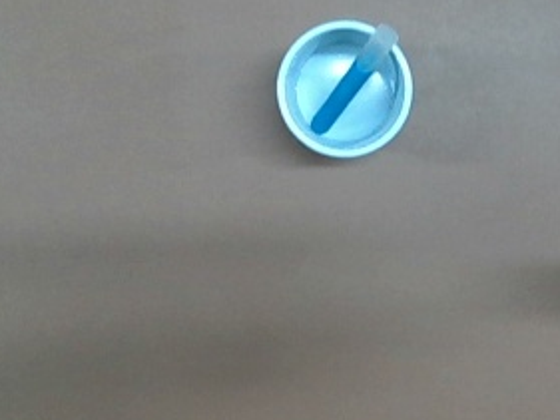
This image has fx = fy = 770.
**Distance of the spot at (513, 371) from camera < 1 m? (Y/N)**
Y.

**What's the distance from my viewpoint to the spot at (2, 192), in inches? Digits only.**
25.3

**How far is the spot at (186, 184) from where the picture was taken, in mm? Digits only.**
628

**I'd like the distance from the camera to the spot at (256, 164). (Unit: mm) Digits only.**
621

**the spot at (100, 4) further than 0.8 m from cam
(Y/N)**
N.

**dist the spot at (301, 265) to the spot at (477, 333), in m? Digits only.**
0.154

